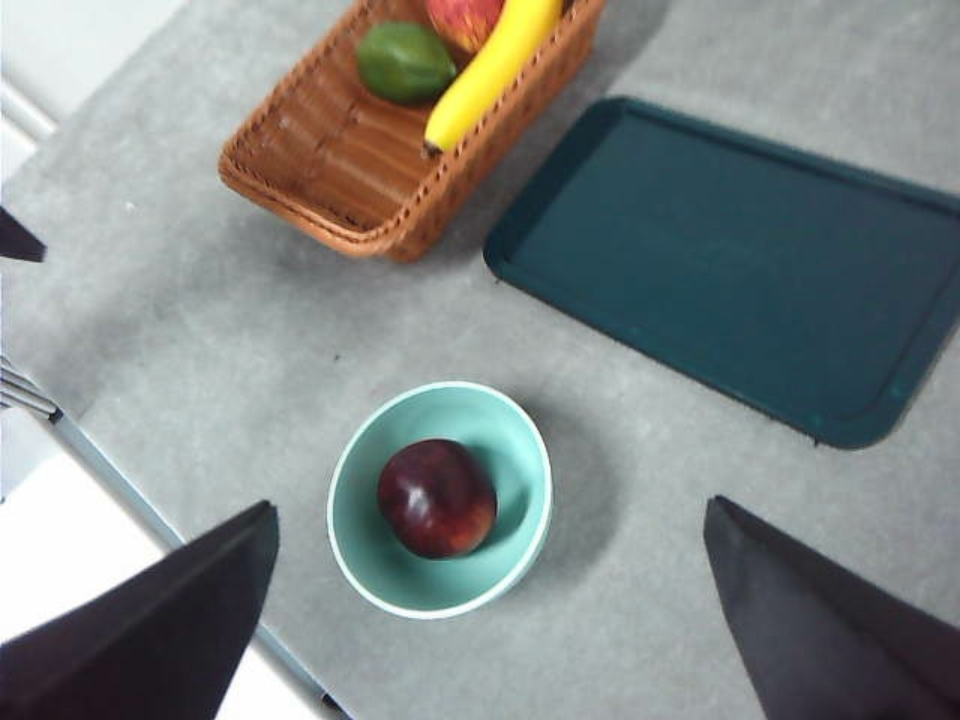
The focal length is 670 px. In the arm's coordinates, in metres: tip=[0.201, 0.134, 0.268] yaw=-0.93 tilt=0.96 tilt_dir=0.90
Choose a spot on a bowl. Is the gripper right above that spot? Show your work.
Bowl: pixel (516, 437)
Spot straight below the gripper: (662, 675)
Offset right in the picture ≈ -0.062 m
Offset up in the picture ≈ 0.118 m
Picture right, in the arm's axes = (cos(yaw), sin(yaw)) = (cos(-0.93), sin(-0.93)) = (0.598, -0.802)
Picture up, in the arm's axes = (-sin(yaw), cos(yaw)) = (0.802, 0.598)
Move = offset right * picture right + offset up * picture up = -0.062 * (0.598, -0.802) + 0.118 * (0.802, 0.598) = (0.058, 0.120) m
Goal = tip + move = (0.201, 0.134) + (0.058, 0.120) = (0.259, 0.254) m
Distance to move = sqrt(0.058^2 + 0.120^2) = 0.133 m
Lined up (within 0.02 m)? 0.133 >= 0.02, so no
